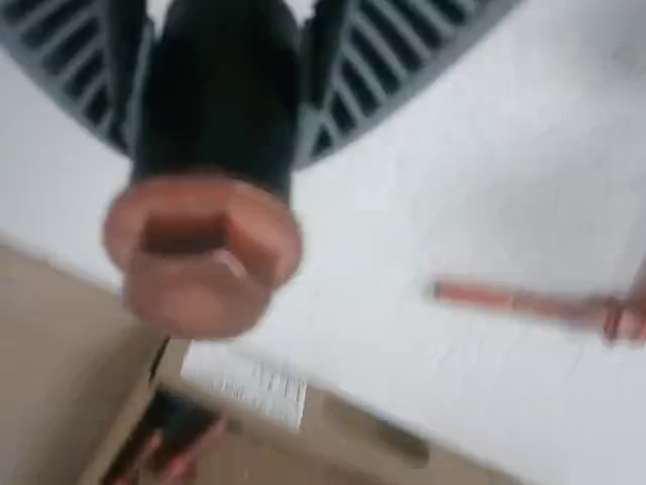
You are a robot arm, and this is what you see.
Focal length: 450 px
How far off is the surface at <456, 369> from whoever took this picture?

Approximately 11.6 in

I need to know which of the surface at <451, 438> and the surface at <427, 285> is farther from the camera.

The surface at <427, 285>

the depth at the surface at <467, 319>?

Approximately 12.2 in

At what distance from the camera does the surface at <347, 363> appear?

Approximately 11.8 in

